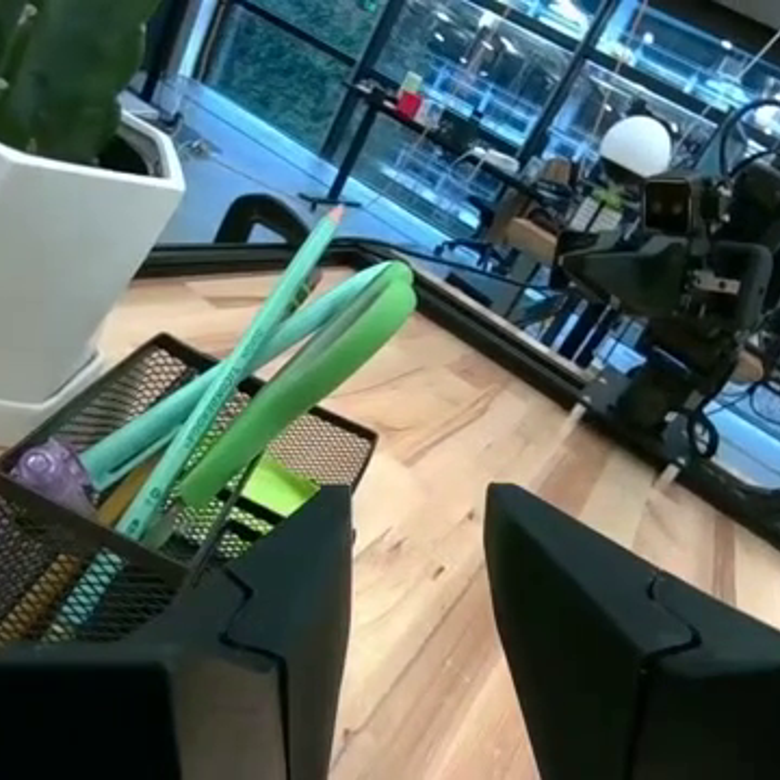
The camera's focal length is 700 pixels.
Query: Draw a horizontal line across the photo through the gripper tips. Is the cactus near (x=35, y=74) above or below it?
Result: The cactus near (x=35, y=74) appears above the gripper tips in the photo.
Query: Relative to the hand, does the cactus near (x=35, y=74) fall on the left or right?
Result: My answer: left.
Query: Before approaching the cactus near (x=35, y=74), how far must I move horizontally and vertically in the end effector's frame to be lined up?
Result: Shift 0.135 metres left and 0.080 metres up.
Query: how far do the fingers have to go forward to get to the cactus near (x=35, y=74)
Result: 0.195 metres along the approach axis.
